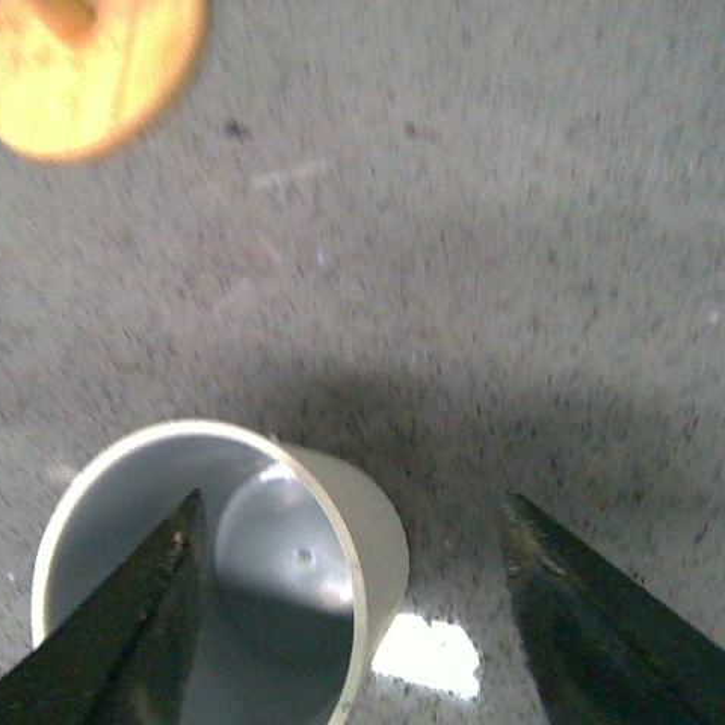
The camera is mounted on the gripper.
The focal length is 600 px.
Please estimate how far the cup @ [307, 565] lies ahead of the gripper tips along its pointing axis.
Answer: approx. 74 mm
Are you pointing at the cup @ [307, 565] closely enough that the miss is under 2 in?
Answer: no
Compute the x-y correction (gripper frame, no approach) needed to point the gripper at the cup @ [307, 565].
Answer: 3 mm to the left; 97 mm down
